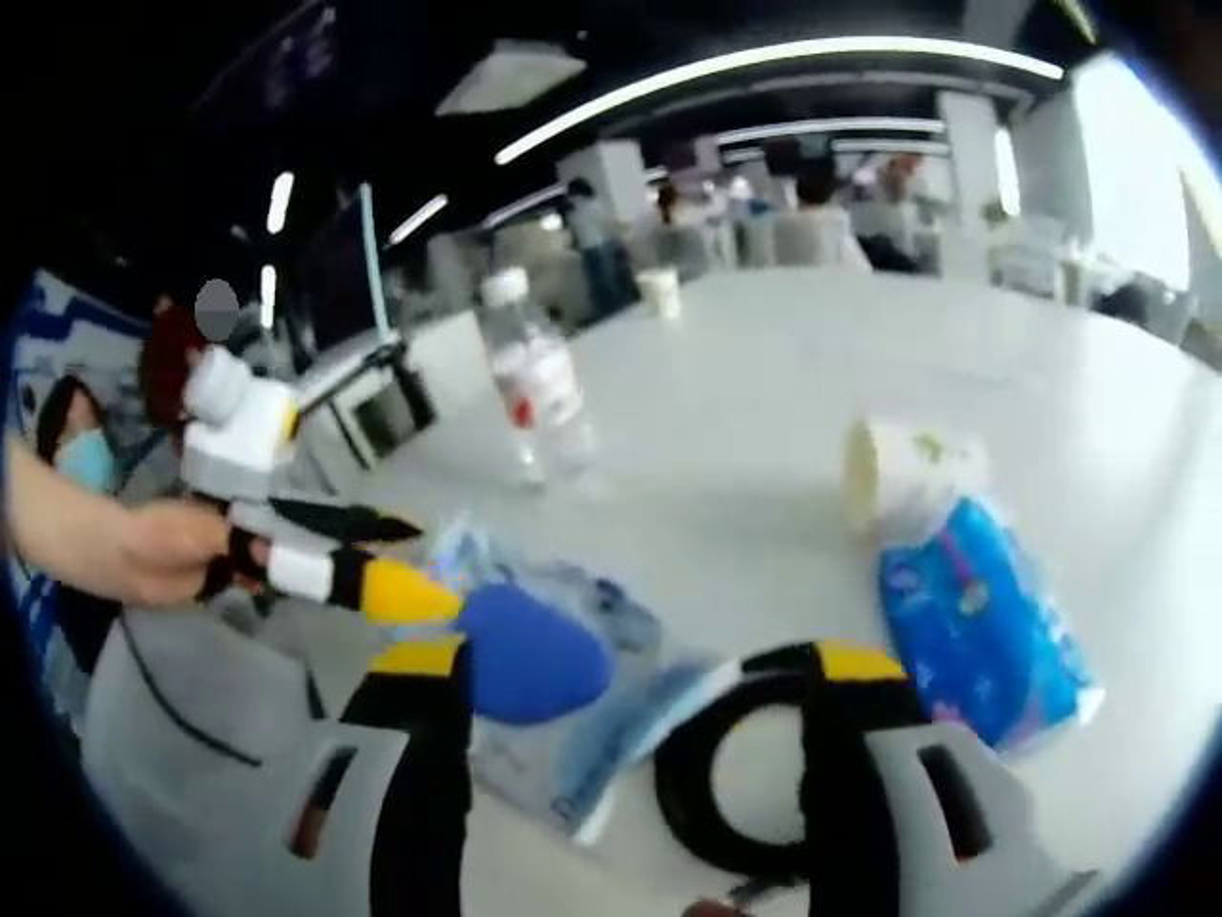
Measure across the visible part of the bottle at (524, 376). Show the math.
Real span ≈ 5.7 cm
Edge pixels: (497, 384), (572, 362)
Span in pixels = √((572 - 497)² + (384 - 362)²) = 78 px
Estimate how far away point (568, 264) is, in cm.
352.1
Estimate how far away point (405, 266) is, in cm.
349.7
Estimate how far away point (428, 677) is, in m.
0.079
